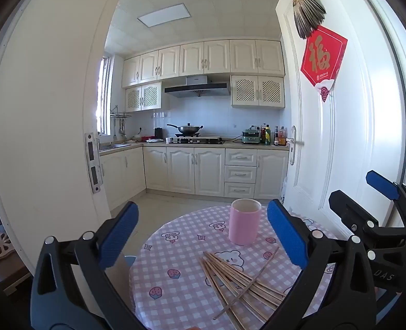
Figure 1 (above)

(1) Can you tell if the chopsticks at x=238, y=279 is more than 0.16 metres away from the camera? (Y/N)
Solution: Y
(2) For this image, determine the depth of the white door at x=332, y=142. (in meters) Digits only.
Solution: 0.5
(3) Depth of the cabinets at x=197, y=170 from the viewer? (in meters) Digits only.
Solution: 2.1
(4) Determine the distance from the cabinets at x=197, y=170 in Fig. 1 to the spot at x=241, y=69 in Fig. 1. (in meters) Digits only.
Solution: 1.5
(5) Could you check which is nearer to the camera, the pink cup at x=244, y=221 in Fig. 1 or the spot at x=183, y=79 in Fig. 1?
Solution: pink cup at x=244, y=221 in Fig. 1
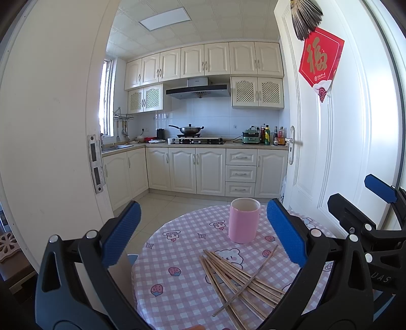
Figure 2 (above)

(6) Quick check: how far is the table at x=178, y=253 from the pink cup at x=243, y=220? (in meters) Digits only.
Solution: 0.2
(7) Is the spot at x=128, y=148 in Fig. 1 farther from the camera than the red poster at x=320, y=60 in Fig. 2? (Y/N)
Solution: Y
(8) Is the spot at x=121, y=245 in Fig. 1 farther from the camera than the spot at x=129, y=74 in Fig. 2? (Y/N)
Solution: N
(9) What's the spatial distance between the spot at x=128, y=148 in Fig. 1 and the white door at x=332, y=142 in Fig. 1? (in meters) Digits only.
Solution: 2.1
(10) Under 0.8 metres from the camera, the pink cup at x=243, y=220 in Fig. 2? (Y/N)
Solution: Y
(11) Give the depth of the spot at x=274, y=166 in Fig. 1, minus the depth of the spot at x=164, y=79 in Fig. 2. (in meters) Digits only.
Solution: -0.3
